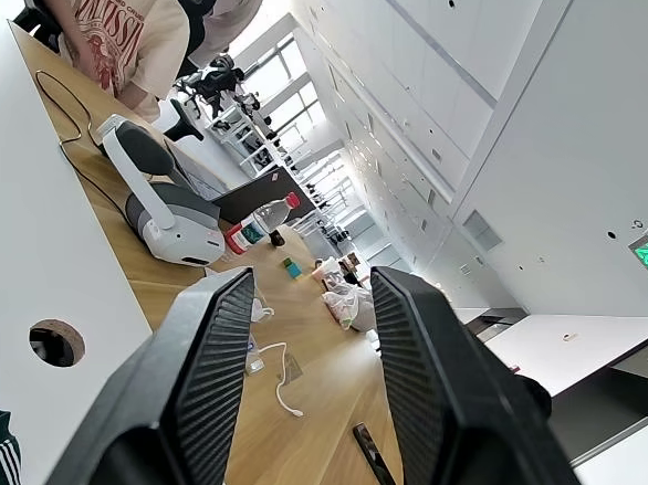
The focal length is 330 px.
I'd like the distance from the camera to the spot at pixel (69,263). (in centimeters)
36.3 centimeters
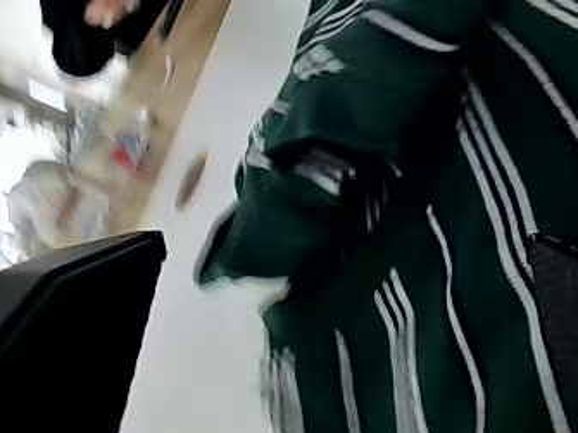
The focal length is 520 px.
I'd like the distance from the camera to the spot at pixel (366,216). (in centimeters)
16.7 centimeters
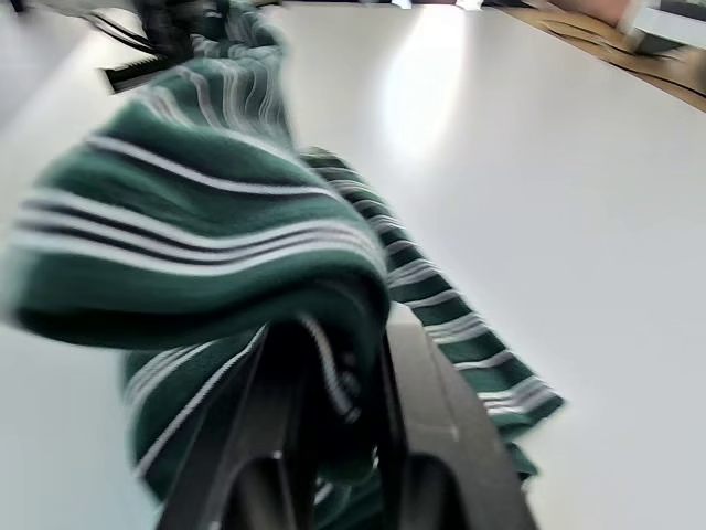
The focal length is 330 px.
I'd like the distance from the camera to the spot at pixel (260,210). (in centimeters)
6.6 centimeters
